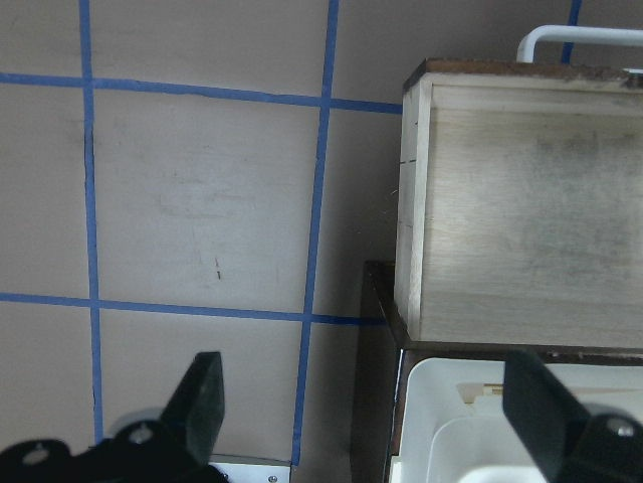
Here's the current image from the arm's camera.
Operator: Which of pixel x=348, y=401 and pixel x=624, y=37 is at the greater distance from the camera?
A) pixel x=624, y=37
B) pixel x=348, y=401
Robot: B
Operator: How far back from the lens is pixel x=181, y=280?
A) 977 mm
B) 523 mm
C) 1825 mm
Robot: B
Operator: Please report the distance between the lens and pixel x=266, y=205.
A) 271 mm
B) 145 mm
C) 505 mm
Robot: C
Operator: How far is pixel x=113, y=345 from me, looking through this camera?
A) 1630 mm
B) 2834 mm
C) 539 mm
D) 938 mm
Robot: C
